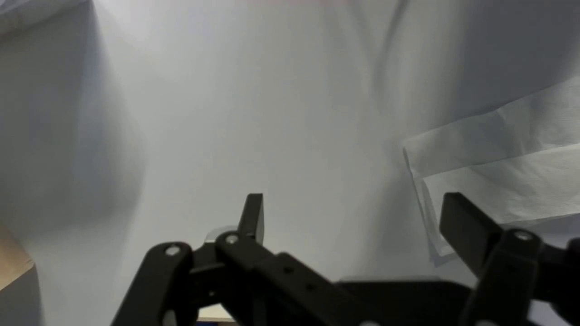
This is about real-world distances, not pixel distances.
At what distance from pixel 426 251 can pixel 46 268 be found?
39.6cm

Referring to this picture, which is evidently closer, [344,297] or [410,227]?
[344,297]

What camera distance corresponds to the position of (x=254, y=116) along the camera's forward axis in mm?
313

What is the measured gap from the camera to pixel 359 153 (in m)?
0.32

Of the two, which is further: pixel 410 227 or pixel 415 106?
pixel 410 227

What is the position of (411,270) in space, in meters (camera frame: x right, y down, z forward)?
(0.127, 0.112, 0.353)

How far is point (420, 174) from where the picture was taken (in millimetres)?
329

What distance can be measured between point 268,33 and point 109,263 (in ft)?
0.92

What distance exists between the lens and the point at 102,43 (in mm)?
295

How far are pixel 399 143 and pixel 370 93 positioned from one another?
0.186 feet

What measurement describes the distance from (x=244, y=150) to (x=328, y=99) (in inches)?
3.68

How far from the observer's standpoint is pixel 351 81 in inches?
12.14

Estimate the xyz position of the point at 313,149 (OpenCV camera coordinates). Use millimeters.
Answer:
(21, -14, 322)

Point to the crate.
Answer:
(215, 313)

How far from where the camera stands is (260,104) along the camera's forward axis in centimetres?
31.1

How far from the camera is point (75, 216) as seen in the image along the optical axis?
33.2 centimetres

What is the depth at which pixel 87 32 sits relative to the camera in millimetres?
293
